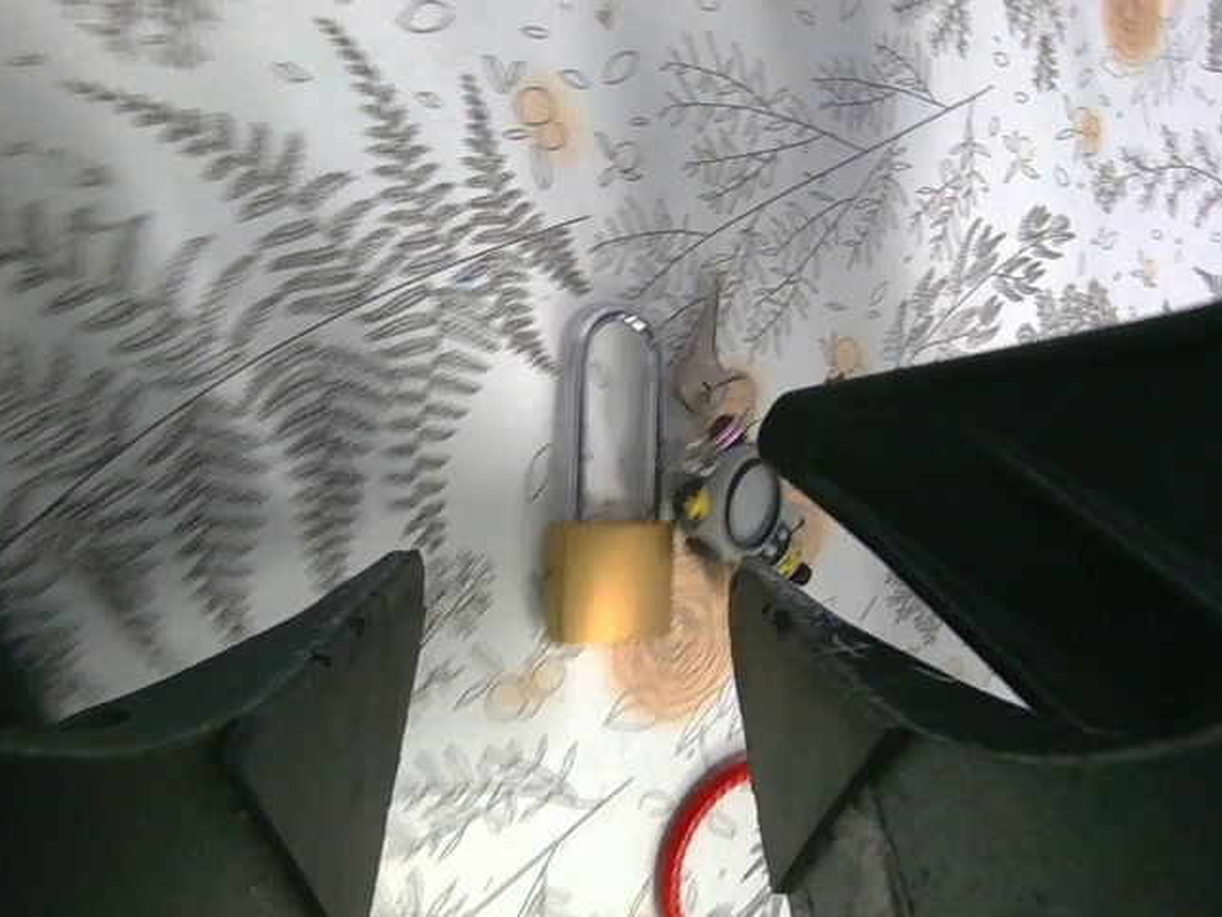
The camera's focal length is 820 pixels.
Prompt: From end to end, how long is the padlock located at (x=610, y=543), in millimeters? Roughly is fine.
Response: 74 mm.

